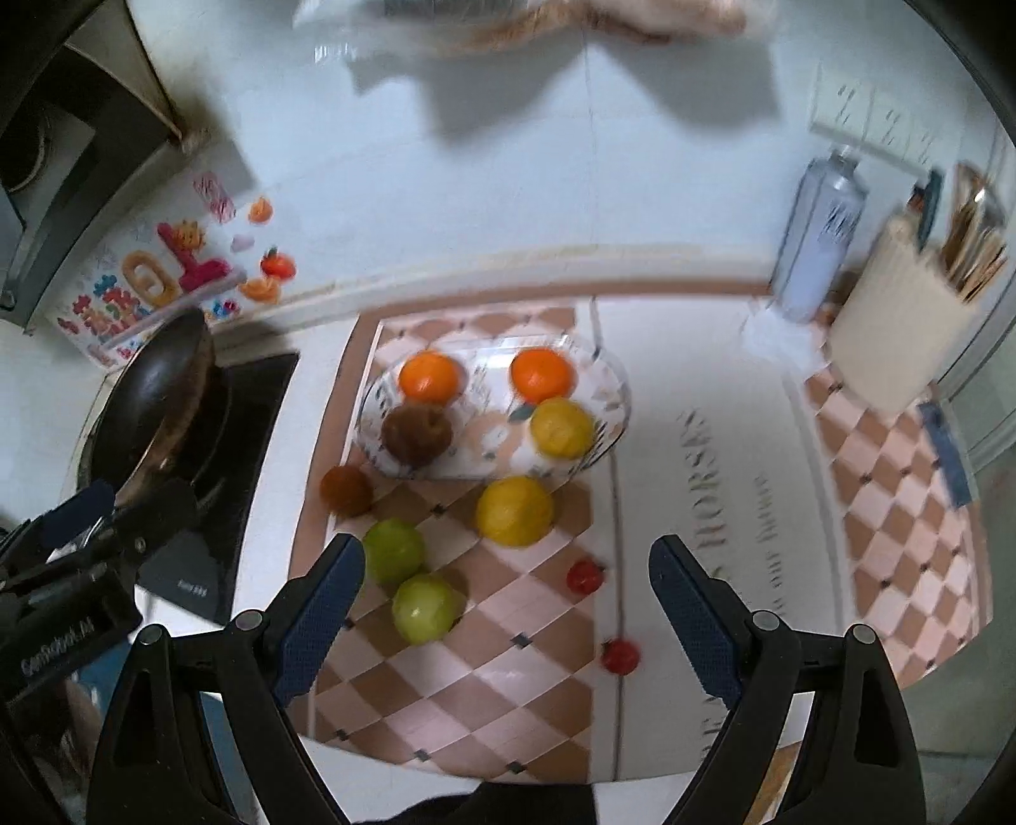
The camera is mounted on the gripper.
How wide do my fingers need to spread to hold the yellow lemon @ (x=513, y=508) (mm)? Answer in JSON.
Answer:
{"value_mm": 62}
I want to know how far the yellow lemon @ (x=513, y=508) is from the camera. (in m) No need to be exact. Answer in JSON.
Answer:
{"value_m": 0.30}
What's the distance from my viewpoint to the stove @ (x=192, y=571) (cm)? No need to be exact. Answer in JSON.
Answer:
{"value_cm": 37}
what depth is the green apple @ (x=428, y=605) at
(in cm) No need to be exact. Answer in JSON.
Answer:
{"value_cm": 28}
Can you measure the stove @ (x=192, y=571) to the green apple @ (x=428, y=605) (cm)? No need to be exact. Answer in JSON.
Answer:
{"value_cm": 37}
